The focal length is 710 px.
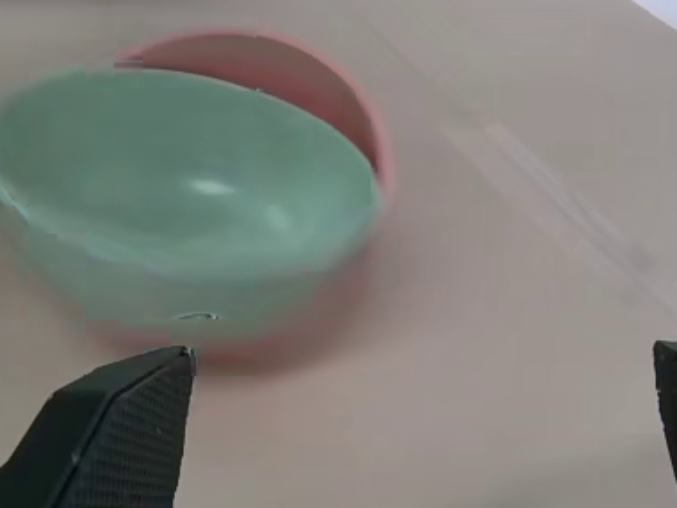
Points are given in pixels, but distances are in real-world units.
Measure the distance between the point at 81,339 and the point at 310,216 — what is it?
103mm

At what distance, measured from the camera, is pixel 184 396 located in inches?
3.78

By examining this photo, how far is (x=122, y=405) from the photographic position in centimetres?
7.5

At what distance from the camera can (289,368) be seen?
26.9 centimetres

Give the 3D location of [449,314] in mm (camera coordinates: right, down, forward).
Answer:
(50, 27, 315)

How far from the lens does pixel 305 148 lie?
30.4 cm

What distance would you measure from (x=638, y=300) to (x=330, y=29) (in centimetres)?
28.2

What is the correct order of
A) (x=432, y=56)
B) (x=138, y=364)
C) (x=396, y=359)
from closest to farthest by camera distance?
(x=138, y=364) → (x=396, y=359) → (x=432, y=56)

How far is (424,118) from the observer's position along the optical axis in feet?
1.44

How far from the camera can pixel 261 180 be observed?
308 millimetres

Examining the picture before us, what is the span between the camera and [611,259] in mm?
381

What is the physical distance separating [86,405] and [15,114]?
21.6 centimetres

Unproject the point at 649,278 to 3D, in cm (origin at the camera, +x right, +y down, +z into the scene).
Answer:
(16.9, 1.4, 37.7)

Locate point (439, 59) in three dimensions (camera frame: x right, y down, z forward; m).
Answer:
(0.073, -0.139, 0.511)

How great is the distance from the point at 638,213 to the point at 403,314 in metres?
0.20

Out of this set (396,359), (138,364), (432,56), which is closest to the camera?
(138,364)

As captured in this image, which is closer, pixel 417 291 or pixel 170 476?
pixel 170 476

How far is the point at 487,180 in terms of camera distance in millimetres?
405

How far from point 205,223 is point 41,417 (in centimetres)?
23.4

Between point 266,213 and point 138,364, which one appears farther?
point 266,213

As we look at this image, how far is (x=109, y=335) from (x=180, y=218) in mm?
66

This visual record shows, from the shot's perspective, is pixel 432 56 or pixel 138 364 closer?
pixel 138 364

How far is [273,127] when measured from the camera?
1.005 feet
